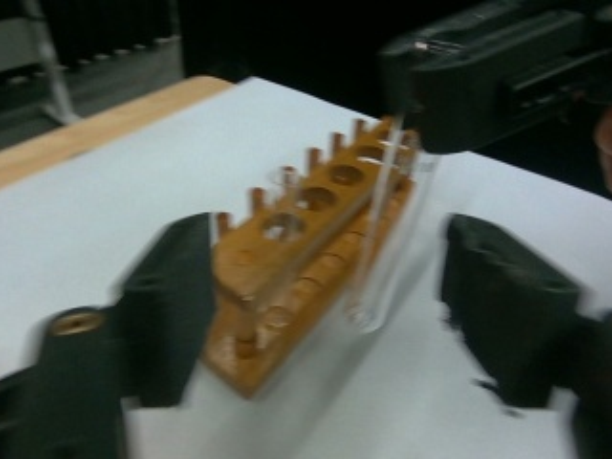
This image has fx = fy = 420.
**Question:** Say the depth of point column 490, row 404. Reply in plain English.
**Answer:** It's roughly 23.5 cm from the lens.

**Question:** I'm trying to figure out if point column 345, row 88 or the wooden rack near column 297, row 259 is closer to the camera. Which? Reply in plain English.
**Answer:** The wooden rack near column 297, row 259 is nearer.

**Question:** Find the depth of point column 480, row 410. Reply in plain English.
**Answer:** Looks like 23.2 cm.

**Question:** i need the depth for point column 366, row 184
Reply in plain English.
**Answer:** About 23.9 cm from the camera.

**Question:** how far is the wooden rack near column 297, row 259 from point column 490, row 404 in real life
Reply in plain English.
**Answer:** Roughly 14.2 cm.

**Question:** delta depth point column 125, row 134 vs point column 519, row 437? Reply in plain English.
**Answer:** It's 24.0 cm deeper.

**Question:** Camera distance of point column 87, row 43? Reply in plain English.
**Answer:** Point column 87, row 43 sits about 203.1 cm away.

